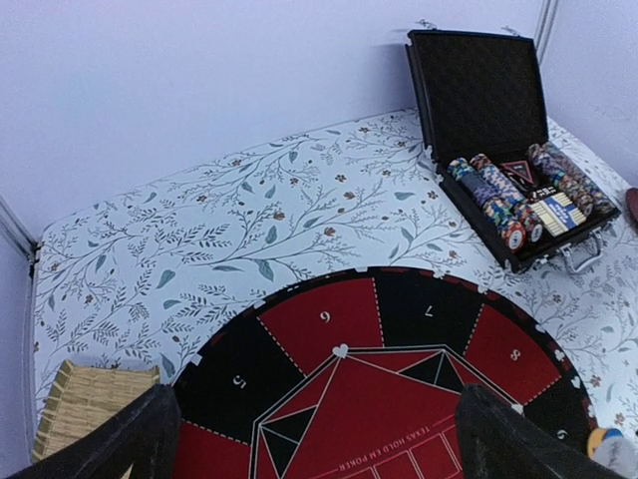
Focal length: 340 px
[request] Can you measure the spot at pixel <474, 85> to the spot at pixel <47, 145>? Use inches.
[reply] 26.5
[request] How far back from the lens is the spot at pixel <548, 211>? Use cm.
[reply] 42.9
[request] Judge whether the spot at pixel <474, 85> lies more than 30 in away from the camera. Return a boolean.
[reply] False
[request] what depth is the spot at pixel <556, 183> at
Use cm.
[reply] 46.7
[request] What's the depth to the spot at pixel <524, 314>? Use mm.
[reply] 352
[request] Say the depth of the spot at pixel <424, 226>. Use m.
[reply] 0.447
